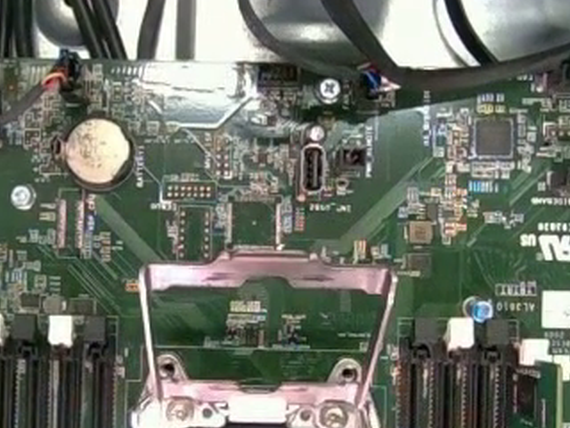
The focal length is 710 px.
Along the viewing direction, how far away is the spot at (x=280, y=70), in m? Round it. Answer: Approximately 0.22 meters.
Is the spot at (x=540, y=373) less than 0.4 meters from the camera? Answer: yes
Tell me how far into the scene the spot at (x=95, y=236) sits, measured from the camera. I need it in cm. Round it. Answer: I'd say 22 centimeters.
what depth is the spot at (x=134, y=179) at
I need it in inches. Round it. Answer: Roughly 9 inches.
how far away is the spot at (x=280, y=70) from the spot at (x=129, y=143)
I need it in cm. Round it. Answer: 5 centimeters or so.
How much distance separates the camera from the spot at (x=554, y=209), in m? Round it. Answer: Roughly 0.23 meters from the viewpoint.
